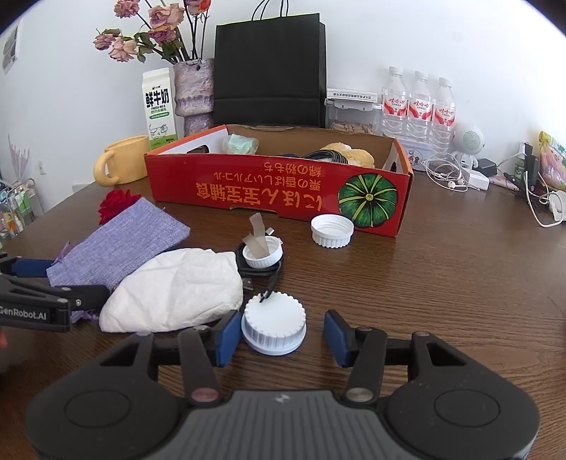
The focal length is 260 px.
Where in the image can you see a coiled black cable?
[262, 272]

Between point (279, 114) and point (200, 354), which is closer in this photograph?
point (200, 354)

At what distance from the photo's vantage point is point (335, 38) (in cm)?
46.6

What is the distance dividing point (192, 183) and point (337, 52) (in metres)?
0.51

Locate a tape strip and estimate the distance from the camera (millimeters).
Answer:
(264, 249), 201 millimeters

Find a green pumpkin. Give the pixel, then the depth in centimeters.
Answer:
[368, 200], 24.6 centimeters

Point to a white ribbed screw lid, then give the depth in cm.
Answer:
(273, 327), 14.7 cm

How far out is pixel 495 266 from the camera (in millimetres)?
220

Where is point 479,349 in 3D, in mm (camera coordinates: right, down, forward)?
(143, 69, 144)

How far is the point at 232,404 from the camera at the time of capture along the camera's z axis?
0.05 meters

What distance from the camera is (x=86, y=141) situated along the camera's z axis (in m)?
0.82

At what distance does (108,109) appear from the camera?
0.72 meters

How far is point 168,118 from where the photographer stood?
54.4cm

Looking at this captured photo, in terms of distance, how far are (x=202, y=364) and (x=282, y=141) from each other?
1.512 feet

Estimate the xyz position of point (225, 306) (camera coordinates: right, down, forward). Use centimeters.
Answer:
(-3.8, 3.4, 16.6)

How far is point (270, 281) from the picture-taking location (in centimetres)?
17.4

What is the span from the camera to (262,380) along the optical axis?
0.14 meters

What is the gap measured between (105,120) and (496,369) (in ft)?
3.97

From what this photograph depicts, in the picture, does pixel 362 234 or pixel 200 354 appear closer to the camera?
pixel 200 354

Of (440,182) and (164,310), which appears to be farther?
(440,182)

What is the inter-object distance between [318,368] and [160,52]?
2.430 ft

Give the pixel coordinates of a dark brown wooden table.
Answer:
(460, 283)
